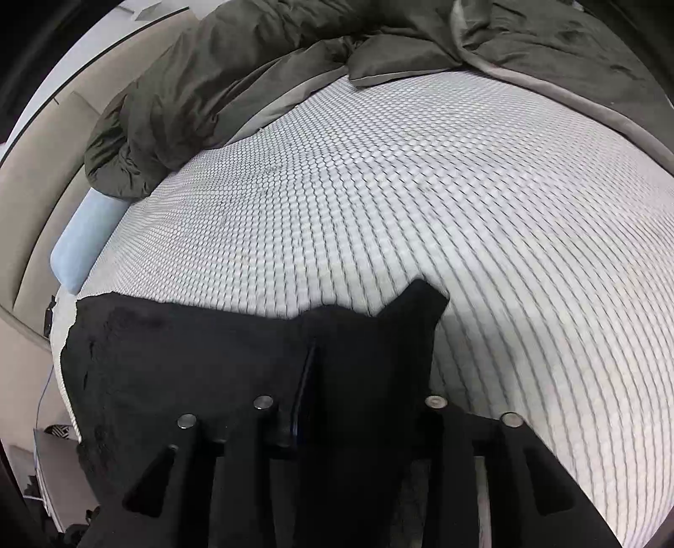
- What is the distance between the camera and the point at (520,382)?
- 9.0 cm
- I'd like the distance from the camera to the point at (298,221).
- 18.9 cm
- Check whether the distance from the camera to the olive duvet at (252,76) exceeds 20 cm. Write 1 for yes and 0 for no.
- 1
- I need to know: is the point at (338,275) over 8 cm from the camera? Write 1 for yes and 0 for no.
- 1
